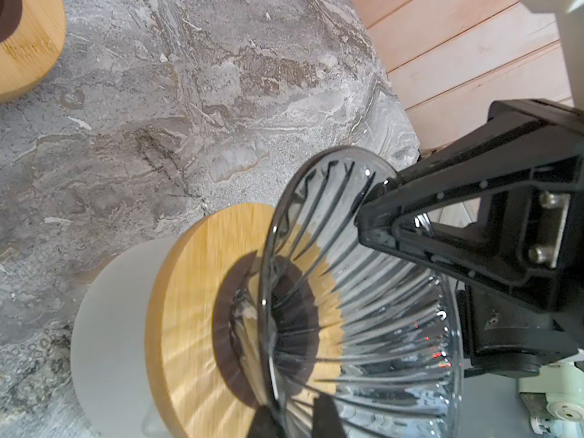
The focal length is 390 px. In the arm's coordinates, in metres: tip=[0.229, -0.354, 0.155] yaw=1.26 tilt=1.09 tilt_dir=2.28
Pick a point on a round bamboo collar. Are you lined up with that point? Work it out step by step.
Round bamboo collar: pixel (186, 321)
Spot straight below the gripper: (185, 412)
Gap right in the image ≈ -0.001 m
Gap up in the image ≈ 0.026 m
Image right, in the arm's axes = (cos(yaw), sin(yaw)) = (cos(1.26), sin(1.26)) = (0.306, 0.952)
Image up, in the arm's axes = (-sin(yaw), cos(yaw)) = (-0.952, 0.306)
Move = gap right * image right + gap up * image up = -0.001 * (0.306, 0.952) + 0.026 * (-0.952, 0.306) = (-0.025, 0.007) m
Target = tip + move = (0.229, -0.354) + (-0.025, 0.007) = (0.204, -0.347) m
Distance to move = sqrt((-0.025)^2 + 0.007^2) = 0.026 m
Lined up (within 0.02 m)? 0.026 >= 0.02, so no
